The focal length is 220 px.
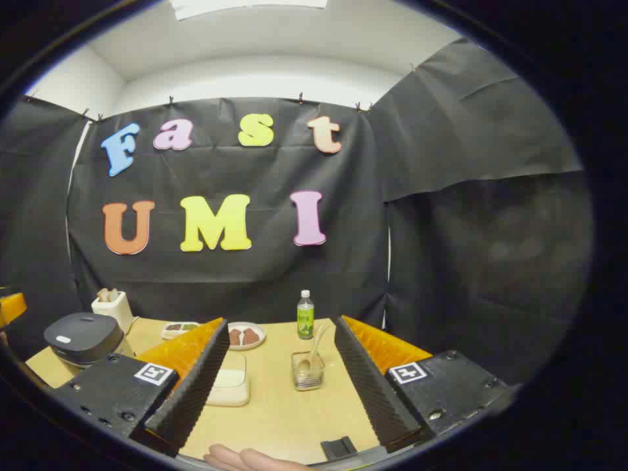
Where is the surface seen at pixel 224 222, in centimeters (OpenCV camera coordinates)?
(-42.5, -7.2, 94.4)

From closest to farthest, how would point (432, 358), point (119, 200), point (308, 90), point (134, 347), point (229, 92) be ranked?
point (432, 358)
point (134, 347)
point (119, 200)
point (229, 92)
point (308, 90)

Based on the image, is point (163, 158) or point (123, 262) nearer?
point (123, 262)

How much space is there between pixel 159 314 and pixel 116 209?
65.4 cm

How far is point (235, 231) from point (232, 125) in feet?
2.129

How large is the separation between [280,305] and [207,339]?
0.976 metres

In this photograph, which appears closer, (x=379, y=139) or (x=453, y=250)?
(x=453, y=250)

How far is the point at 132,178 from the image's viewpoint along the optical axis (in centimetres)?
73.4

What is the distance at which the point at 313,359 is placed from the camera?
0.451 m

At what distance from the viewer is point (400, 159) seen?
96.1cm

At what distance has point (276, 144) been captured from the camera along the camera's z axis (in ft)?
3.324

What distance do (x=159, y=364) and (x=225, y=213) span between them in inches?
38.35

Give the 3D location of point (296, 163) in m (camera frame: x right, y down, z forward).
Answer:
(-0.079, -0.423, 1.040)

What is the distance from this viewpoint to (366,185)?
113.3cm

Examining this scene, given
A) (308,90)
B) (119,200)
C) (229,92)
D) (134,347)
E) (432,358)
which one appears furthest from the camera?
(308,90)

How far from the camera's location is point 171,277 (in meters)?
0.818

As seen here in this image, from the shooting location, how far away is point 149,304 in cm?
74.8

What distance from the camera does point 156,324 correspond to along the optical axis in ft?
2.136

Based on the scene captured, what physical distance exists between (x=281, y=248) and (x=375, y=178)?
27.27 inches

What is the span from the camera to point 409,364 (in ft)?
0.234

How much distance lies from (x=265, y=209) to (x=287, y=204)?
0.377 ft

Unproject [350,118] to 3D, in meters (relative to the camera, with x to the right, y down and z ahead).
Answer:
(0.270, -0.836, 1.140)

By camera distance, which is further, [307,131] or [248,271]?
[307,131]
